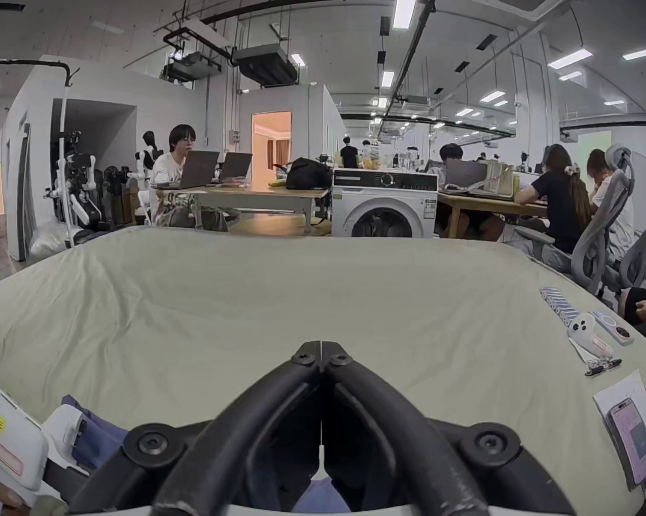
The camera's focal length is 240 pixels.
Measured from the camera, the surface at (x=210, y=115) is 491.7 centimeters away.
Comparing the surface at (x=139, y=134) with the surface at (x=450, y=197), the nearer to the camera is the surface at (x=450, y=197).
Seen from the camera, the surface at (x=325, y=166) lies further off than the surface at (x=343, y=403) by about 117.2 centimeters.
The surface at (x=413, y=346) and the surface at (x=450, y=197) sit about 108.9 centimeters from each other.
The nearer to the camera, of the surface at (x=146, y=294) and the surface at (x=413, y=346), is the surface at (x=413, y=346).
